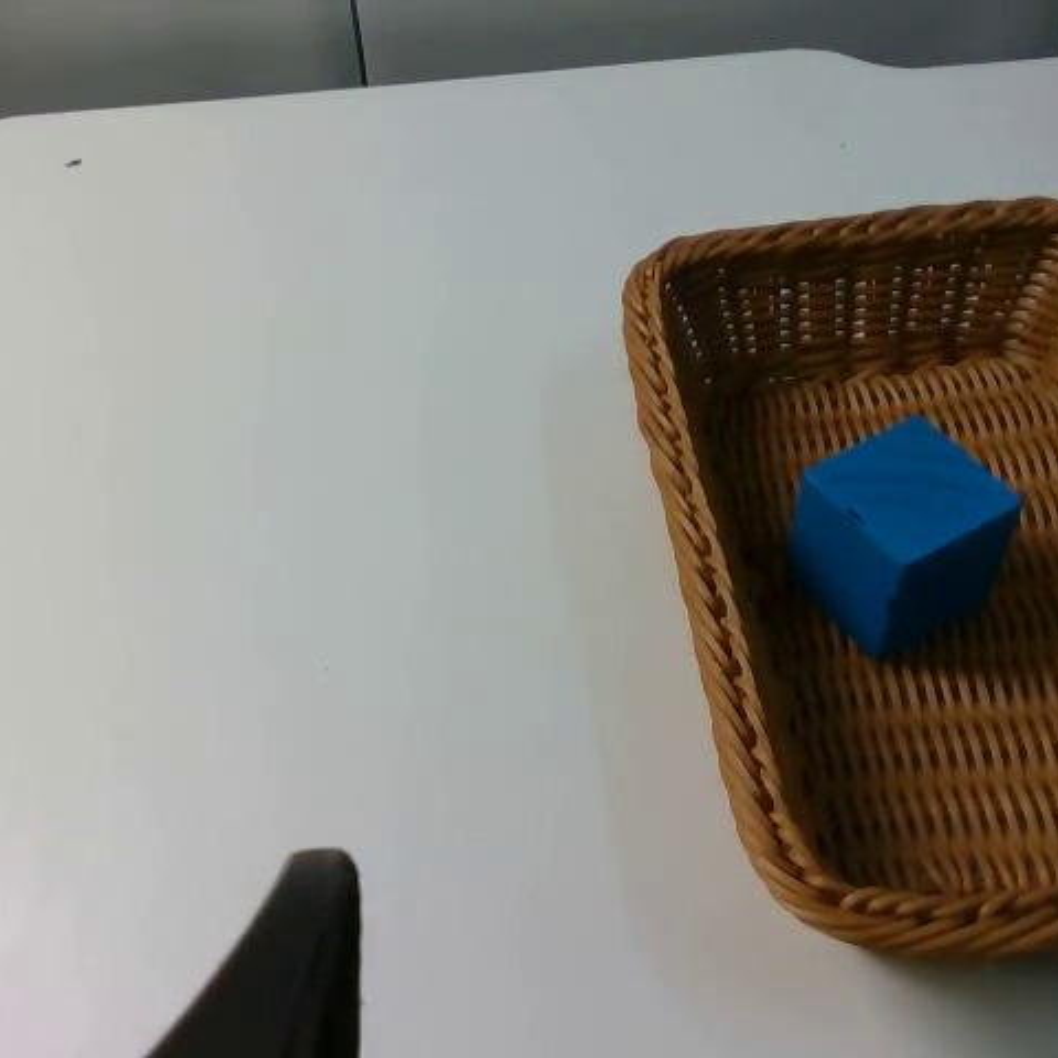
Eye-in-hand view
The true width of the cube is 71 millimetres.
